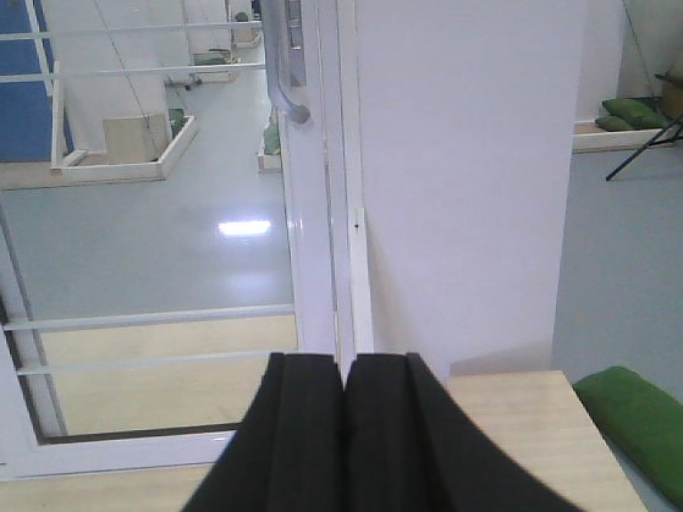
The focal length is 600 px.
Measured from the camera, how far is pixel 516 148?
43.35 inches

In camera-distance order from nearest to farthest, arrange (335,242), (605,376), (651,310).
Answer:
(335,242) < (605,376) < (651,310)

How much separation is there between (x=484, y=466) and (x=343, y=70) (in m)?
0.996

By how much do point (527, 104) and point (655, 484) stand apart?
0.819 metres

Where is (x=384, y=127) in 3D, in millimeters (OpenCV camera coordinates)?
(77, -229, 1069)

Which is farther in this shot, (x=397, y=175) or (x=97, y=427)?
(x=97, y=427)

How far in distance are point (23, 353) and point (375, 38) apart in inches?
36.14

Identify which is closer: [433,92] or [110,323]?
[433,92]

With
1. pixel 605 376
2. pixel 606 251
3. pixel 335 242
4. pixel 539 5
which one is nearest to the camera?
pixel 539 5

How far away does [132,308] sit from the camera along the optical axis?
3.937 ft

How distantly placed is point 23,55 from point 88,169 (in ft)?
0.687

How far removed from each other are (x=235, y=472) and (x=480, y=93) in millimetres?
1057

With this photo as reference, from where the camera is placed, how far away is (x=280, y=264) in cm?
118.2

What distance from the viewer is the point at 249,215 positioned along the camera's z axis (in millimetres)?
1136

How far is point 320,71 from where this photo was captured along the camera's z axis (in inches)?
39.84

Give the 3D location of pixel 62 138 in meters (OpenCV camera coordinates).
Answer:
(-0.487, -0.206, 1.063)

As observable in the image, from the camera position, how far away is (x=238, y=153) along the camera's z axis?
1.087 m

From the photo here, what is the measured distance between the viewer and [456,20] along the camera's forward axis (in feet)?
3.301

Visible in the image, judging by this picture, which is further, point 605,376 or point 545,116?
point 605,376

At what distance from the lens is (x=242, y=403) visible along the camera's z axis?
1.273 meters

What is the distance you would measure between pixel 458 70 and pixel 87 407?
101.5 cm

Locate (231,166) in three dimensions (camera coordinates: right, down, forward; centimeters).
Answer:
(-20.0, -16.2, 109.6)

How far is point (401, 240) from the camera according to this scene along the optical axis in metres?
1.159
